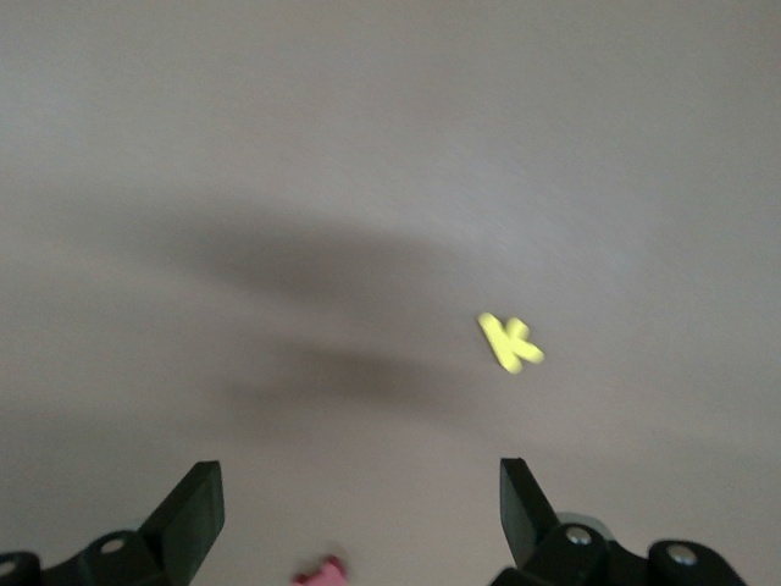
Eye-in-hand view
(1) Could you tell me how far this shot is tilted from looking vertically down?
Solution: 6 deg
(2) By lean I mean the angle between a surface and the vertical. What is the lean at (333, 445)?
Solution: 90 deg
